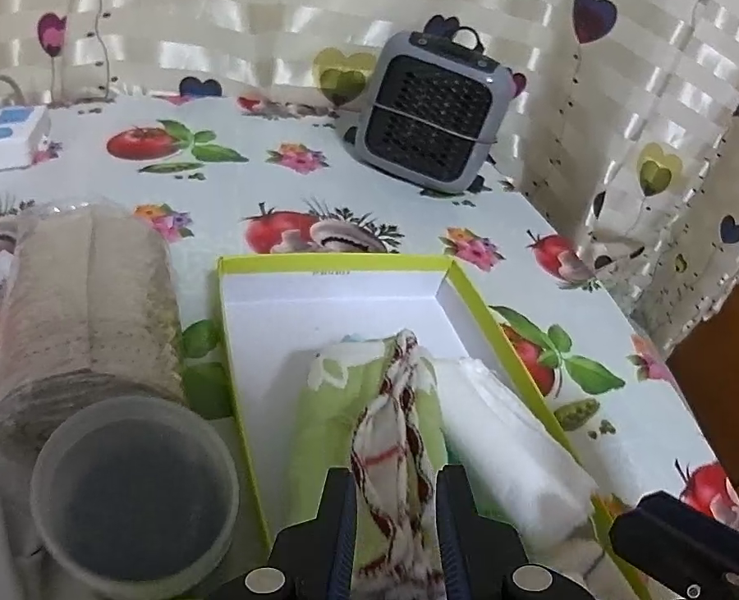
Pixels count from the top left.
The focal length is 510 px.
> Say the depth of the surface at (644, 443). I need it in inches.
11.6 in
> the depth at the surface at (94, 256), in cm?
19.9 cm
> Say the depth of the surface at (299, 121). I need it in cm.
51.2 cm
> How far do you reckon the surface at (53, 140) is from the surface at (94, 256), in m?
0.279 m
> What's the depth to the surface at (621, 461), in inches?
10.9 in
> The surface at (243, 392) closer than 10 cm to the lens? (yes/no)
No
